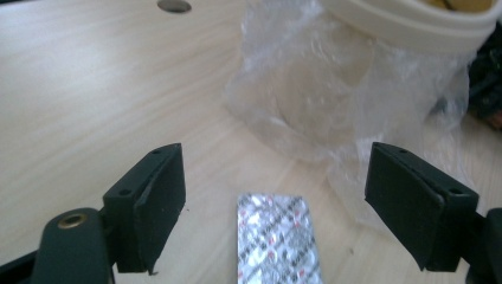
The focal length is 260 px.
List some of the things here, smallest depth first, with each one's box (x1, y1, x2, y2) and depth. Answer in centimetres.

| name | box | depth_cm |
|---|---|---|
| white plastic bucket | [322, 0, 502, 53] | 15.4 |
| silver patterned packet | [238, 194, 322, 284] | 18.2 |
| clear plastic bag | [224, 0, 474, 225] | 20.7 |

